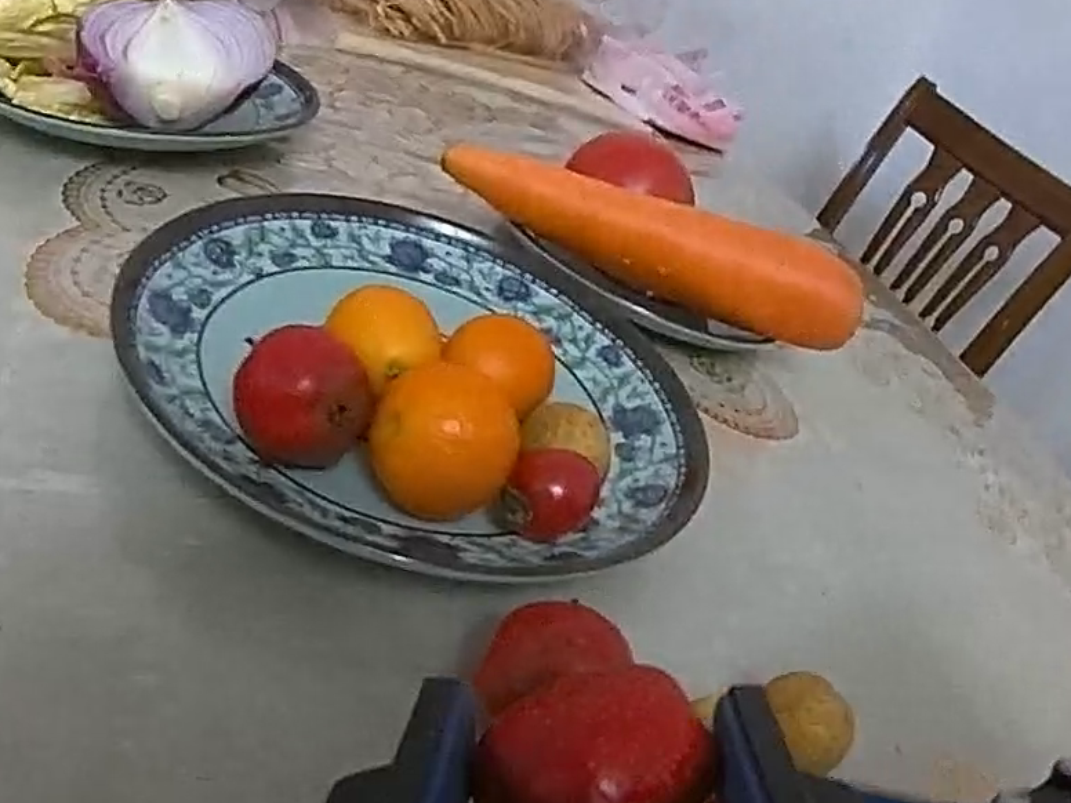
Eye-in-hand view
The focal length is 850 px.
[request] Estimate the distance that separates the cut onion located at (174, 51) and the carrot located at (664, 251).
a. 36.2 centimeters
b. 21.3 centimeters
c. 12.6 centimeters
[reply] b. 21.3 centimeters
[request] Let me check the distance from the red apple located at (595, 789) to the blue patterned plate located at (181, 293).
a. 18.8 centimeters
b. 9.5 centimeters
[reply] a. 18.8 centimeters
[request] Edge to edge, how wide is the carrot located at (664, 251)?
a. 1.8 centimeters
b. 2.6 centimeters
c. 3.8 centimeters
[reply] c. 3.8 centimeters
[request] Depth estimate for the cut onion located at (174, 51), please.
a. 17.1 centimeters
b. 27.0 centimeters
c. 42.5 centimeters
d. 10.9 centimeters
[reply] b. 27.0 centimeters
